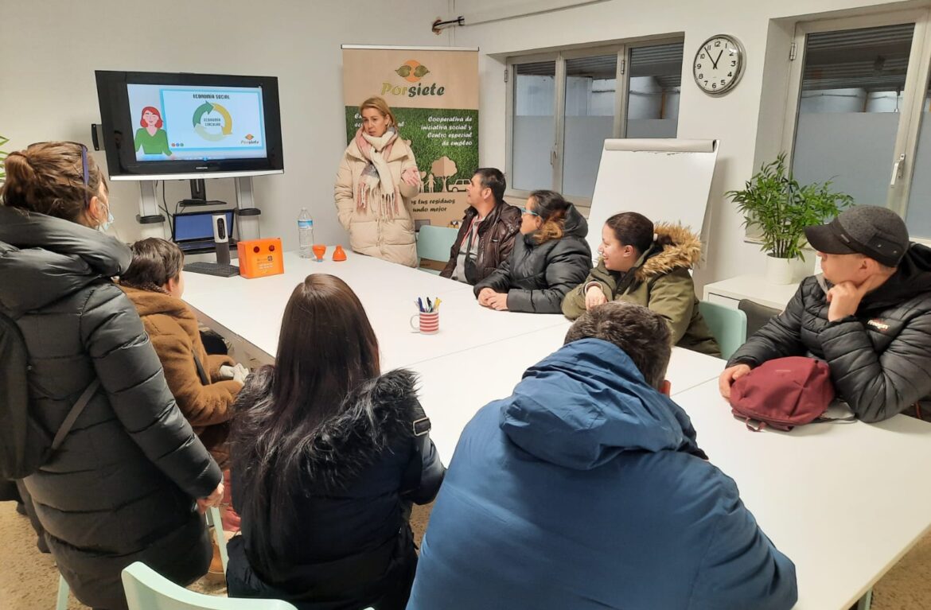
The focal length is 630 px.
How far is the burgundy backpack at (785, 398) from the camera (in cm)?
167.2
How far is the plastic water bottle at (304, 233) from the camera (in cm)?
402.3
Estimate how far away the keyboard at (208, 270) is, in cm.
356.2
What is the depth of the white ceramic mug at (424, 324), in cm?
247.5
